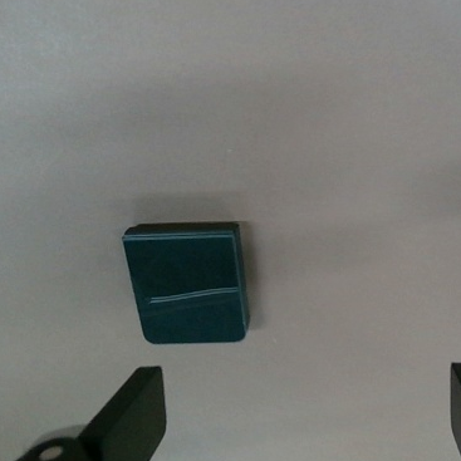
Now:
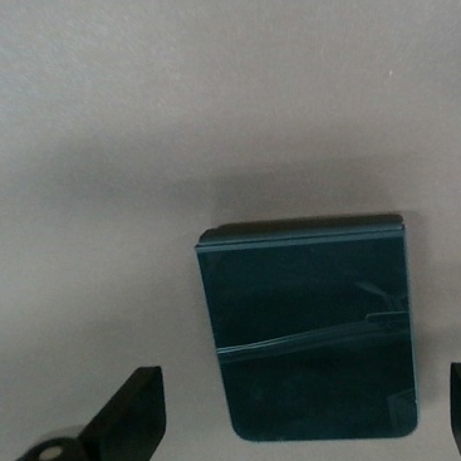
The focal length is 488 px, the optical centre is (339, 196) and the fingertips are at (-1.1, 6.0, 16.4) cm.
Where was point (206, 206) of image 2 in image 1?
[129, 212]
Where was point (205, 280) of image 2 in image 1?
[128, 257]
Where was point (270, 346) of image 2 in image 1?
[172, 299]
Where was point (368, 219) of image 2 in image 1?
[224, 225]
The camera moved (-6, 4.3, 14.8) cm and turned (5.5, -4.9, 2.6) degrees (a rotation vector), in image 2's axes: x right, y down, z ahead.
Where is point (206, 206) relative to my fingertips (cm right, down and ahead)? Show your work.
Match in image 1: (129, 212)
Lens distortion: small
Corrected for the turn = (129, 212) rotated by (-5.5, 4.9, -2.6) degrees = (177, 266)
Parallax in y = 266 − 206 = 60 px
Pixels from centre = 266 − 196 = 70 px
Depth = (focal length × move down − pixels from centre × move ahead) / parallax = (488 × 4.3 − 70 × 14.8) / 60 = (2098.4 − 1036) / 60 = 1062.4 / 60 = 17.7 cm
Right of the camera = (x − centre x) × depth / focal length = (206 − 339) × 17.7 / 488 = -4.8 cm
Down from the camera = (y − centre y) × depth / focal length = (206 − 196) × 17.7 / 488 = 0.4 cm
From the fingertips = (right, down, depth) − fingertips = (-4.8, 0.4, 17.7) − (-1.1, 6.0, 16.4) = (-3.7, -5.6, 1.3) cm
Is that point where the fingertips would close? no
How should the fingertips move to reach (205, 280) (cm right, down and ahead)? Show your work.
Match in image 1: (128, 257)
Lens distortion: small, but the shift is too small to rely on once the turn is undone
Estimated depth ≈ 16.1 cm
Right of the camera = (x − centre x) × depth / focal length = (205 − 339) × 16.1 / 488 = -4.4 cm
Down from the camera = (y − centre y) × depth / focal length = (280 − 196) × 16.1 / 488 = 2.8 cm
From the fingertips = (right, down, depth) − fingertips = (-4.4, 2.8, 16.1) − (-1.1, 6.0, 16.4) = (-3.3, -3.2, -0.3) cm
Is that point where the fingertips would close? no
